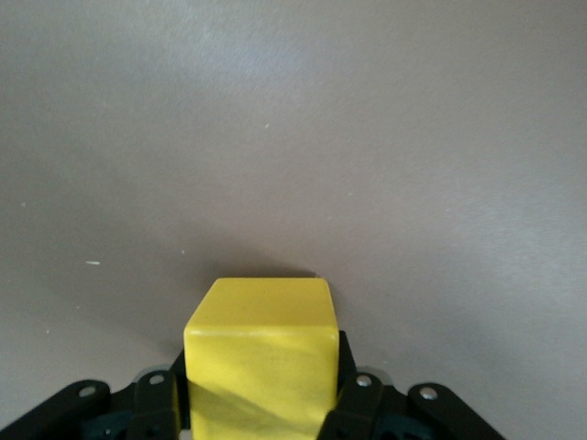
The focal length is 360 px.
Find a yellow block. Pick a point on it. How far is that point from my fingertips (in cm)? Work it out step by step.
Where the fingertips would meet: pixel (272, 350), depth ~ 16.4 cm
Yellow block: pixel (261, 335), depth ~ 11.2 cm
Forward = object depth - fingertip depth = 11.2 - 16.4 = -5.2 cm
Right of the fingertips ~ 0.0 cm
Down from the fingertips ~ -2.4 cm
Distance = sqrt(forward**2 + right**2 + down**2) = sqrt((-5.2)**2 + 0.0**2 + (-2.4)**2) = 5.7 cm
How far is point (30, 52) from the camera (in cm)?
14.3
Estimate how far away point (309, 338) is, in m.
0.112
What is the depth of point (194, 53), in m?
0.142
